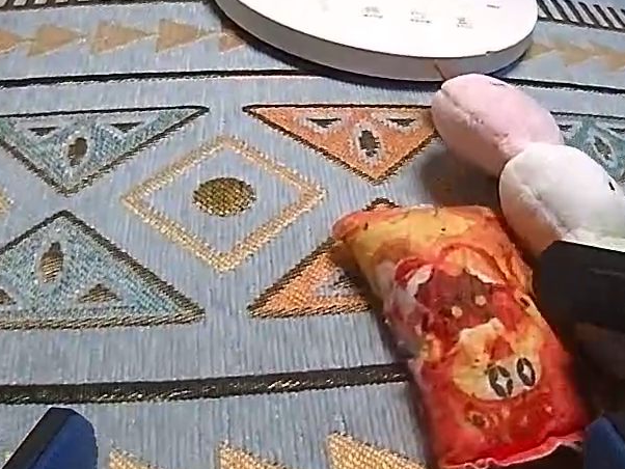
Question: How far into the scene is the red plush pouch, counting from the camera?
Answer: 16.1 centimeters.

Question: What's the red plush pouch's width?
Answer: 3.5 centimeters, roughly.

